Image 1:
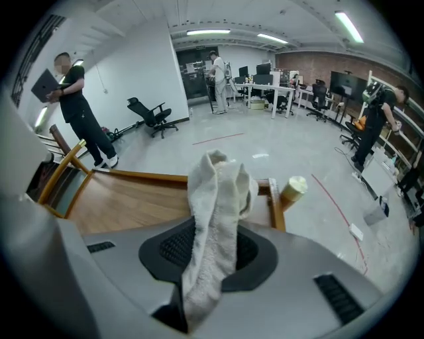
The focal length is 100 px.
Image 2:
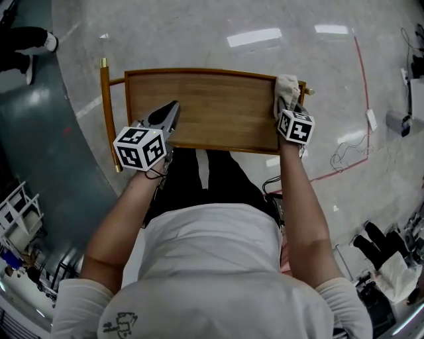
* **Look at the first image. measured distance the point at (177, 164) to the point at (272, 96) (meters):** 3.09
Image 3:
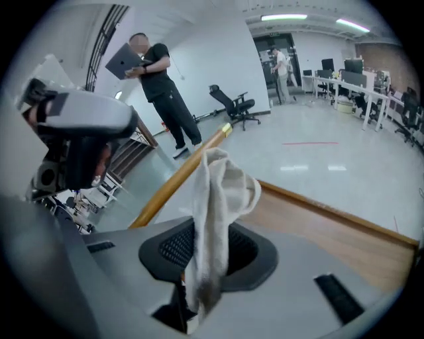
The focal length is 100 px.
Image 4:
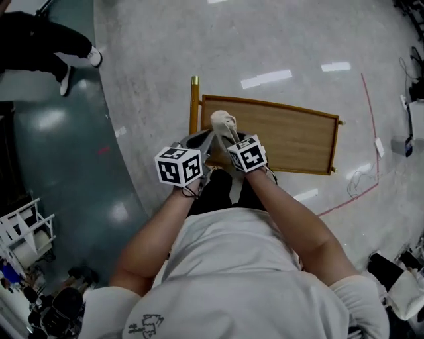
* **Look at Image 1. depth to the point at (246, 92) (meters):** 3.26
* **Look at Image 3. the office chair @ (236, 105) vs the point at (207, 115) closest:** office chair @ (236, 105)
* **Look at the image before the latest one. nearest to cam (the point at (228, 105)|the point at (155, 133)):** point at (228, 105)
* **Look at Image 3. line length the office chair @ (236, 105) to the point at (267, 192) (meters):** 1.95
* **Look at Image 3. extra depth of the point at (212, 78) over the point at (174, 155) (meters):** 0.53
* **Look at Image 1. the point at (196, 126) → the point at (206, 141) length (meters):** 0.78
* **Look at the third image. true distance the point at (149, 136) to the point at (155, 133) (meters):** 1.47
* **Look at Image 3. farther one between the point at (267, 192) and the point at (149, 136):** point at (149, 136)
